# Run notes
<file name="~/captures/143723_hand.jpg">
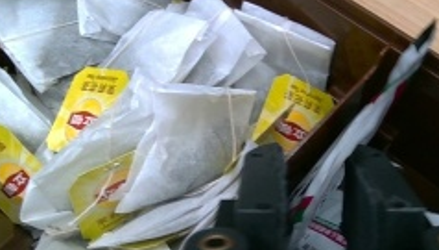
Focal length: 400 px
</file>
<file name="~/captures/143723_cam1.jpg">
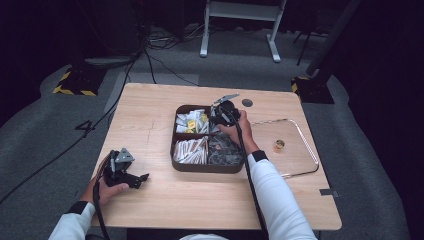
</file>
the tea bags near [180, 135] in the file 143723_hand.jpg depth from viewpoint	0.130 metres
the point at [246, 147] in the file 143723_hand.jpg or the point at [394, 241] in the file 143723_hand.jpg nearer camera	The point at [394, 241] in the file 143723_hand.jpg
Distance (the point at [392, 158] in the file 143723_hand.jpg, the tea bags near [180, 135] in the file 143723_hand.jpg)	0.089 metres
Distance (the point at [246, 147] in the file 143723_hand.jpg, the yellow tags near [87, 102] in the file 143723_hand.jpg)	0.056 metres
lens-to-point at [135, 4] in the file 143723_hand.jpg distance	0.174 metres
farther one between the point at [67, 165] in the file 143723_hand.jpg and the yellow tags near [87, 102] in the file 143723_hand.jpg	The yellow tags near [87, 102] in the file 143723_hand.jpg
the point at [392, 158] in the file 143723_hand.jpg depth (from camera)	0.159 metres
